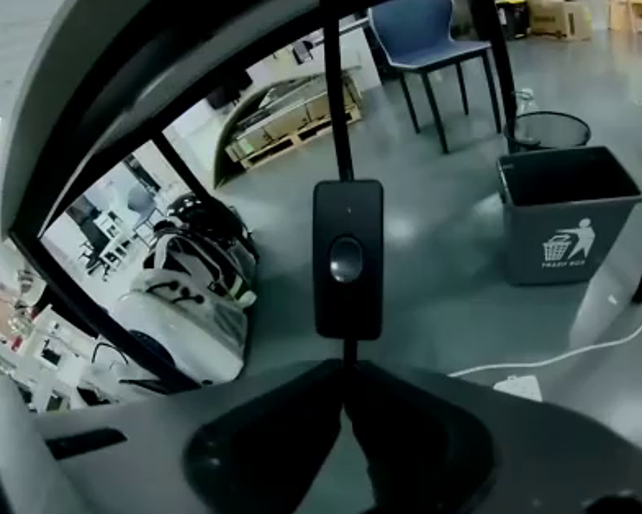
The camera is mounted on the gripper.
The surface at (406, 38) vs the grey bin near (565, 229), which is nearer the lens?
The grey bin near (565, 229).
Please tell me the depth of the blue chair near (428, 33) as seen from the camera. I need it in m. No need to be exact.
About 0.91 metres.
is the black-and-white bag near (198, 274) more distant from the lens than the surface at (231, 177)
Nope.
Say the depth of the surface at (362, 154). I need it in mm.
About 1392 millimetres.
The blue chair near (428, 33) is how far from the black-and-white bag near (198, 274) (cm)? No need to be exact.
About 151 centimetres.
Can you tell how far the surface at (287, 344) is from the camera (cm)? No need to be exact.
About 78 centimetres.
